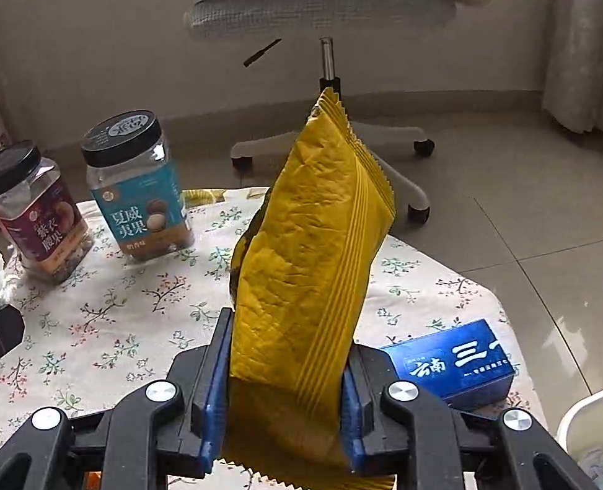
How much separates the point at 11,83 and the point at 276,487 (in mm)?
1424

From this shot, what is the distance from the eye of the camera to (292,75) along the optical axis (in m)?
1.19

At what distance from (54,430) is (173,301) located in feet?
1.12

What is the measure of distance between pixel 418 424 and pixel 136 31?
1310mm

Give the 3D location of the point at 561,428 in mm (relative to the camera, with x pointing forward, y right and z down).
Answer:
(239, 220, 157)

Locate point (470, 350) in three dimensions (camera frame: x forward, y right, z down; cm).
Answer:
(27.3, 13.3, 8.4)

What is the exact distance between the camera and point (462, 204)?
2.928 feet

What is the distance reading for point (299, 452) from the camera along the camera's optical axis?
0.09 metres

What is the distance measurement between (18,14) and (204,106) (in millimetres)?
791

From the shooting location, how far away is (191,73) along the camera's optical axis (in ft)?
3.75

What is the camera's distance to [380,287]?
38.1 cm

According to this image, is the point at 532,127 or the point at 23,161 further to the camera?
the point at 532,127

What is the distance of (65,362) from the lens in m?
0.34

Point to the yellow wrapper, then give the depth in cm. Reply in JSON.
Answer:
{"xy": [310, 268], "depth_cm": 9.8}

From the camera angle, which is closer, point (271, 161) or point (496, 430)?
point (496, 430)

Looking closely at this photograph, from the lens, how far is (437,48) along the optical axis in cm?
115.2

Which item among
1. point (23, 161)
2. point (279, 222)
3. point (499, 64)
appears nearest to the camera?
point (279, 222)

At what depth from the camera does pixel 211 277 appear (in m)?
0.41
